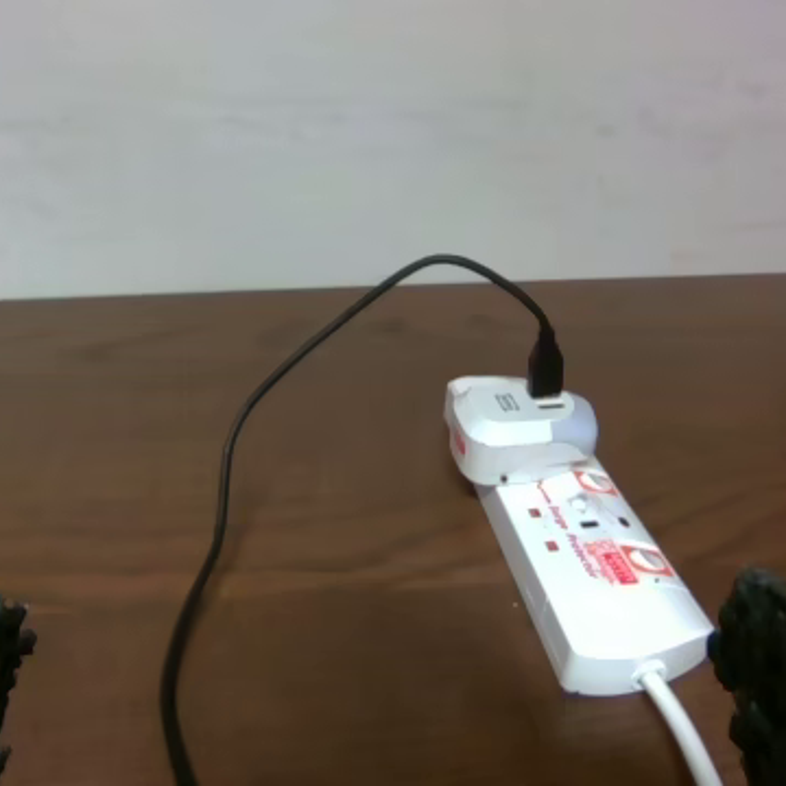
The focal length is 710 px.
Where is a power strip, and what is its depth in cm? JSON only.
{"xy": [621, 621], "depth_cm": 27.8}
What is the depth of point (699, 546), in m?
0.351
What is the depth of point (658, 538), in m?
0.357
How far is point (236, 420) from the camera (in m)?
0.432
